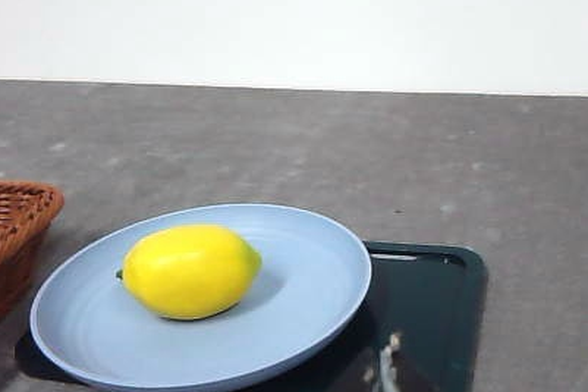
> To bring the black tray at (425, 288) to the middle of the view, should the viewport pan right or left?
right
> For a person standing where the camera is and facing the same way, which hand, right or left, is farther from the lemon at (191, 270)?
right
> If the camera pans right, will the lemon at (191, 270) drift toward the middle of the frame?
no
